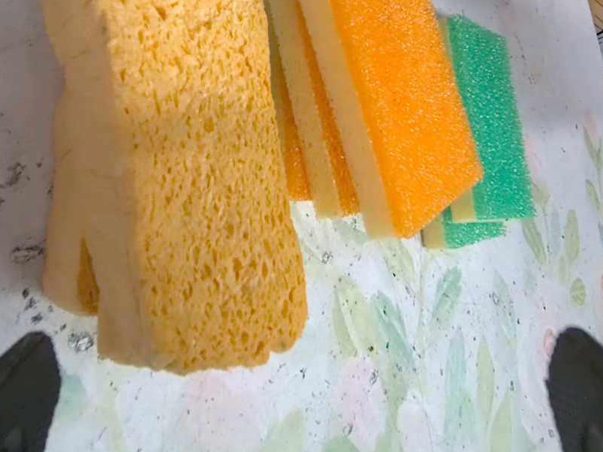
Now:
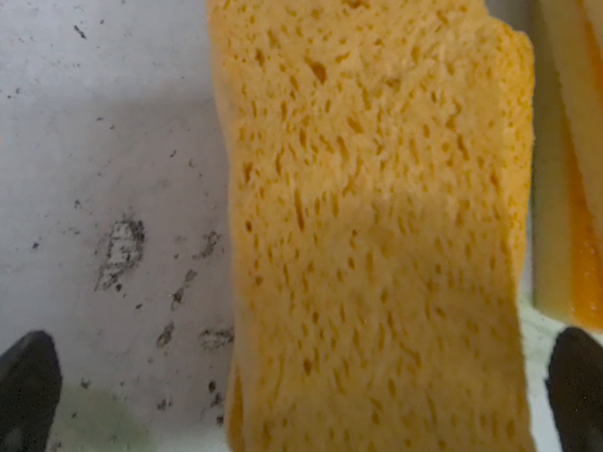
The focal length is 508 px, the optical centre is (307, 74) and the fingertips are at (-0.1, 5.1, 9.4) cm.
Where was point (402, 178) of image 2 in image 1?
[214, 84]
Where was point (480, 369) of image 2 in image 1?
[264, 189]
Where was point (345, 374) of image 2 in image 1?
[189, 203]
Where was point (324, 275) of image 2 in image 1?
[174, 144]
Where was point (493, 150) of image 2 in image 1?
[265, 66]
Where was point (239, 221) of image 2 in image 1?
[119, 109]
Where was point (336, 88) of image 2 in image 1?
[172, 24]
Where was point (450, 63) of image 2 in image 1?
[239, 14]
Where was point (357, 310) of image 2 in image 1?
[193, 165]
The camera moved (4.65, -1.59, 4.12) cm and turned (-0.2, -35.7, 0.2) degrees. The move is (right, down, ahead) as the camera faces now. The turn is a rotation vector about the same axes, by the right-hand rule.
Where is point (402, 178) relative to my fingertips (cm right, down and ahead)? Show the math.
In image 1: (214, 84)
Lens distortion: small
Without the rotation = (214, 84) rotated by (0.2, 35.7, -0.2) degrees = (547, 83)
Disparity in x = 547 - 402 = 145 px
Pixels from centre = 547 - 307 = 240 px
Depth = (focal length × move right - pixels from centre × move ahead) / disparity = (508 × 4.65 - 240 × 4.12) / 145 = (2362.2 - 988.8) / 145 = 1373.4 / 145 = 9.5 cm
Right of the camera = (x - centre x) × depth / focal length = (402 - 307) × 9.5 / 508 = 1.8 cm
Down from the camera = (y - centre y) × depth / focal length = (178 - 74) × 9.5 / 508 = 1.9 cm
From the fingertips = (right, down, depth) - fingertips = (1.8, 1.9, 9.5) - (-0.1, 5.1, 9.4) = (1.9, -3.2, 0.1) cm
Between the fingers? no
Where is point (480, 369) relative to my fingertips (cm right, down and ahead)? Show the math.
In image 1: (264, 189)
Lens distortion: small
Without the rotation = (264, 189) rotated by (0.2, 35.7, -0.2) degrees = (611, 205)
Disparity in y = 205 - 369 = -164 px
Pixels from centre = 205 - 74 = 131 px
Depth = (focal length × move down - pixels from centre × move ahead) / disparity = (508 × (-1.59) - 131 × 4.12) / (-164) = (-807.72 - 539.72) / (-164) = -1347.44 / (-164) = 8.2 cm
Right of the camera ≈ 2.8 cm
Down from the camera ≈ 4.5 cm
From the fingertips = (right, down, depth) - fingertips = (2.8, 4.5, 8.2) - (-0.1, 5.1, 9.4) = (2.9, -0.6, -1.2) cm
Between the fingers? maybe
